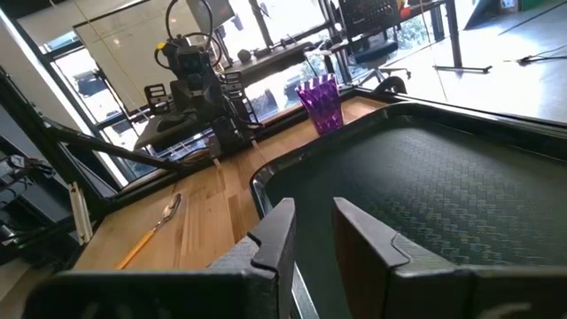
Q: What's the z-distance of the cup at pixel [321, 105] from the camera?
A: About 591 mm.
Q: How much farther away does the spoon at pixel [156, 225] sit than the tray at pixel [425, 191]?
A: About 205 mm.
Q: Given the point at [149, 187] and the point at [333, 38], return the one farther from the camera.
A: The point at [333, 38].
Q: What is the true 3D distance from the tray at pixel [425, 191] to the spoon at pixel [156, 225]?
A: About 487 mm.
